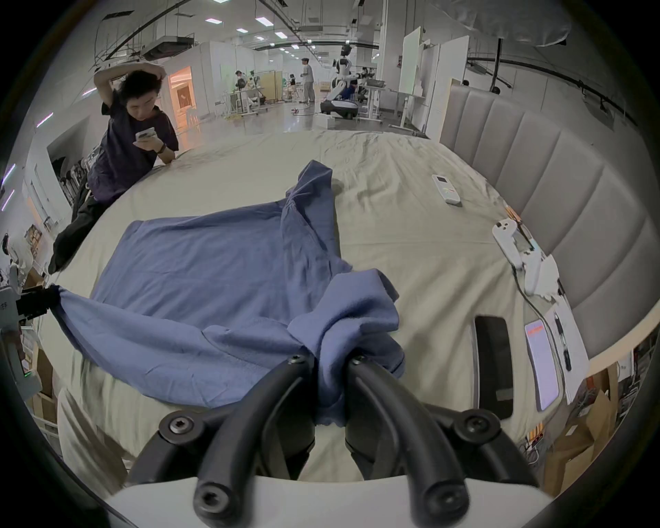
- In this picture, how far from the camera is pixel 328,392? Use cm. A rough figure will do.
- about 8 cm
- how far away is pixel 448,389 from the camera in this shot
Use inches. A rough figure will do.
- about 7 in
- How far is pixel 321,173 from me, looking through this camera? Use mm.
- about 396 mm
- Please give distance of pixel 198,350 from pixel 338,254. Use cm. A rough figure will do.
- about 23 cm
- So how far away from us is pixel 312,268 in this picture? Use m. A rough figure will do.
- about 0.27 m
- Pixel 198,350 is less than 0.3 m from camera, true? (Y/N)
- Y
